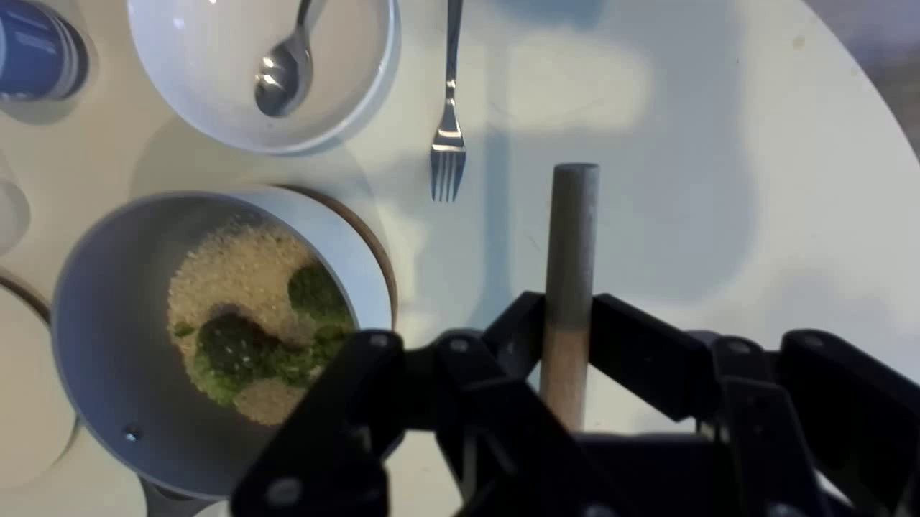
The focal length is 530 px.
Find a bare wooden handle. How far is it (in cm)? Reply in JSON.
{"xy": [573, 212], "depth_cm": 14.6}
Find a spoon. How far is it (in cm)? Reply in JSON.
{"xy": [285, 67], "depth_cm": 37.7}
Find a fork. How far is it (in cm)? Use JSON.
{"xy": [448, 149], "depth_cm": 40.1}
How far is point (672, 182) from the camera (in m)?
0.398
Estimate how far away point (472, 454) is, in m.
0.101
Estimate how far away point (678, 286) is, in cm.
41.2
